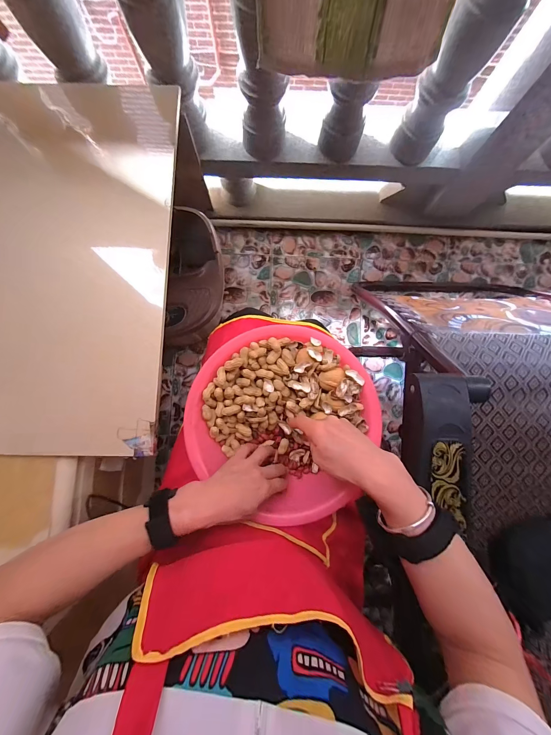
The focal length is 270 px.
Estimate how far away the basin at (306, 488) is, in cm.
40.4
